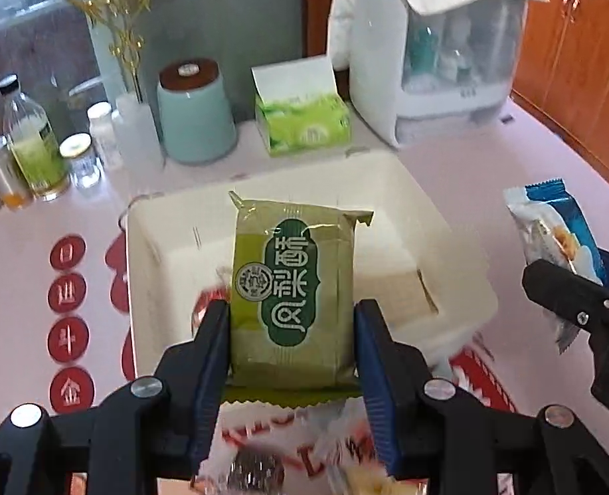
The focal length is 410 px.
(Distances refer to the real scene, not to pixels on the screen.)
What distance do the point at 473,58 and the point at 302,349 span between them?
1.888ft

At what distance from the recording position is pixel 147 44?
53.6 cm

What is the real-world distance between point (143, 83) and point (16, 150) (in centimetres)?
23.1

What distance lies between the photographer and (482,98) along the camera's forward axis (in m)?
0.561

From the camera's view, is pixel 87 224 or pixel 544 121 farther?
pixel 544 121

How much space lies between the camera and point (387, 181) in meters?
0.487

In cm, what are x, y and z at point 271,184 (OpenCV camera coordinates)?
(-3.7, -7.0, 45.3)

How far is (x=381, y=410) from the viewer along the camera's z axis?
0.294 feet

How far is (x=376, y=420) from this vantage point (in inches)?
3.64

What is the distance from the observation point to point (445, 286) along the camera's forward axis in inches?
16.21

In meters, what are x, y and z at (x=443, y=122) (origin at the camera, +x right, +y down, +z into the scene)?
(0.224, -0.194, 0.602)

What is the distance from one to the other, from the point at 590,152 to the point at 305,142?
6.136 feet

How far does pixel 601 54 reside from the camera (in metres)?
1.404

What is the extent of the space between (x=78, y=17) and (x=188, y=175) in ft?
0.977

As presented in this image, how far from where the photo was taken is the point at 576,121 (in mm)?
1711

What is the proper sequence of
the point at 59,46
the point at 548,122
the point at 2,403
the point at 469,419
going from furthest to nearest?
the point at 548,122, the point at 59,46, the point at 2,403, the point at 469,419

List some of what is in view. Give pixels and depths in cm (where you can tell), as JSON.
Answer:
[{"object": "white tray", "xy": [462, 264], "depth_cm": 37.9}, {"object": "white covered rack", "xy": [429, 52], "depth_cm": 50.2}, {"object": "mint canister", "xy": [196, 115], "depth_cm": 52.8}, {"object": "glass bottle", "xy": [32, 151]}, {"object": "green packet", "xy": [293, 297], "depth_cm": 11.7}, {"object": "green tissue box", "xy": [303, 118], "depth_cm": 57.1}]

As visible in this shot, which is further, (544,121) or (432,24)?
(544,121)
